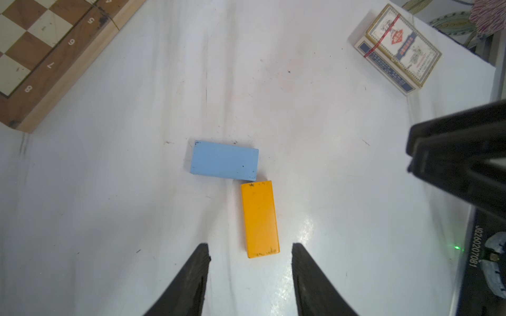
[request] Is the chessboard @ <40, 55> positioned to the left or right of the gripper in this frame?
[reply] Left
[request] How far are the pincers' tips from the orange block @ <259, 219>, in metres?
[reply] Around 0.064 metres
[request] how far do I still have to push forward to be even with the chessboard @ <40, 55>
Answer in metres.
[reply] Around 0.109 metres
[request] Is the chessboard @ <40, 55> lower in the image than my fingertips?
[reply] No
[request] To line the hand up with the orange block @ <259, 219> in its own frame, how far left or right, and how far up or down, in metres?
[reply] Right by 0.008 metres / down by 0.032 metres
